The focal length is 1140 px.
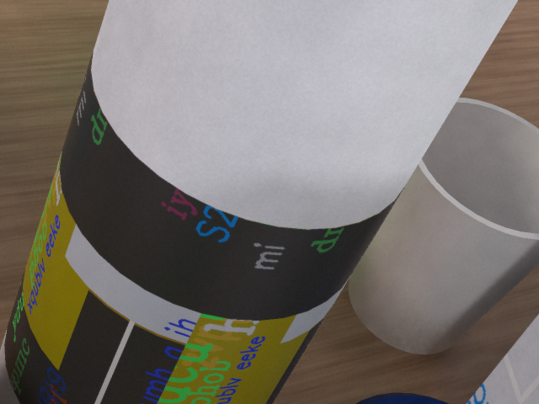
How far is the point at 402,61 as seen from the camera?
0.235 meters

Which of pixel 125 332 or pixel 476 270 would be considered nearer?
pixel 125 332

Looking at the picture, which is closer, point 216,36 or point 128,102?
point 216,36

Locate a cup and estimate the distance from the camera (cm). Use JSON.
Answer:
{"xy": [448, 244], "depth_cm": 42.1}

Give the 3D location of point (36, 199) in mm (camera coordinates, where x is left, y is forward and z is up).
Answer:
(94, 460, 1)

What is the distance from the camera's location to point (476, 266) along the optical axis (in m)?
0.424

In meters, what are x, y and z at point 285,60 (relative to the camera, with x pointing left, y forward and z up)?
(-0.003, 0.233, 0.029)

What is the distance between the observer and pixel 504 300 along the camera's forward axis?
517mm

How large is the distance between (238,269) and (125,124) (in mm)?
45

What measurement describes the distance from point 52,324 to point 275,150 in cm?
10.2

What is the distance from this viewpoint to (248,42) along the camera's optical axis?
0.234 meters

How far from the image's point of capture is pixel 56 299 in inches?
12.26

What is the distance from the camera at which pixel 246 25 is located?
232 mm

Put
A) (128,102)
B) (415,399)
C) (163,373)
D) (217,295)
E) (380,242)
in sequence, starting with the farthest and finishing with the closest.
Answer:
(380,242) > (415,399) > (163,373) > (217,295) > (128,102)

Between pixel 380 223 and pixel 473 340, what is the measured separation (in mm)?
215

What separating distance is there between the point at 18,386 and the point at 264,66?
0.512 feet

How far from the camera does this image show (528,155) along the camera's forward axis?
465 millimetres

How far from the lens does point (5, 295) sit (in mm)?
422
